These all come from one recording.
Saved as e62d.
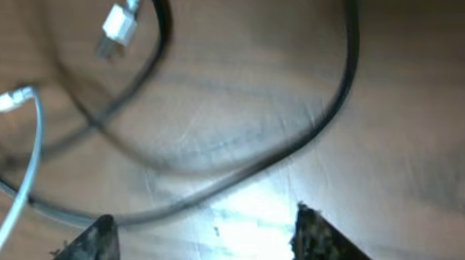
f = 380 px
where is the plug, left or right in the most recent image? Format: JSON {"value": "left"}
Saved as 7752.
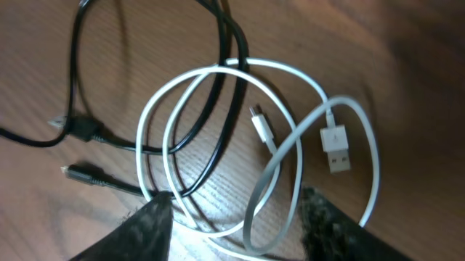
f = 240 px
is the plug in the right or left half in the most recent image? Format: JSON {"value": "right"}
